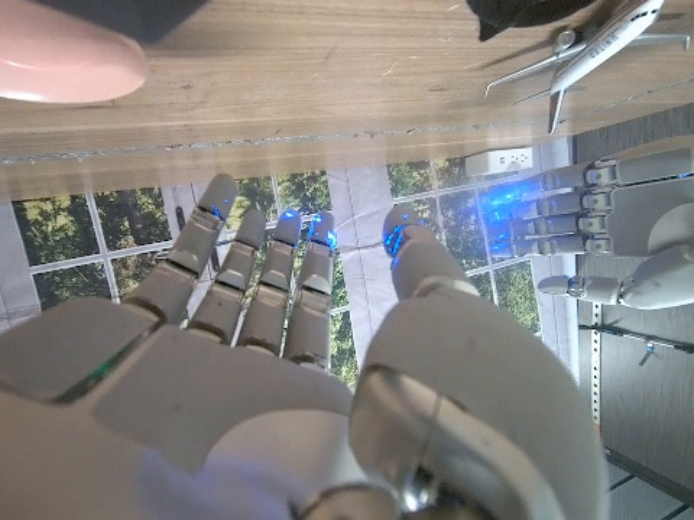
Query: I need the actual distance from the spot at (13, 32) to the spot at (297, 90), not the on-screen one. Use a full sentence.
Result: The spot at (297, 90) lies at a distance from the spot at (13, 32) of about 16.9 cm.
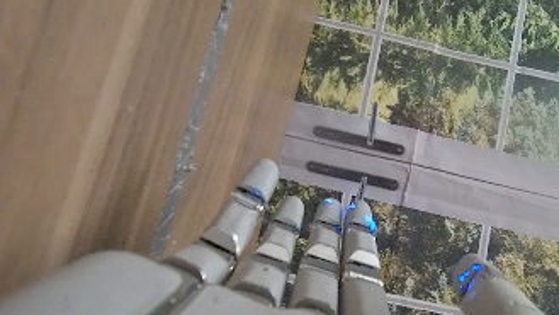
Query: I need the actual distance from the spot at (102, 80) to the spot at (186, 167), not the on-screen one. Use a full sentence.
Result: The spot at (186, 167) lies at a distance from the spot at (102, 80) of about 9.3 cm.
